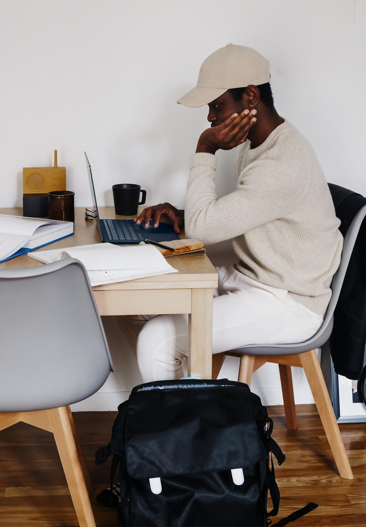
The longest measurement of the open book near (111, 261) is around 0.37 meters.
The real-world length of the beige baseball cap near (227, 74) comes to approximately 0.27 meters.
The distance from the camera to the laptop near (127, 225) comes out to 2.18 meters.
Between the yellow radio near (43, 179) and the wooden-patterned notebook near (183, 247), the nearer to the camera turns out to be the wooden-patterned notebook.
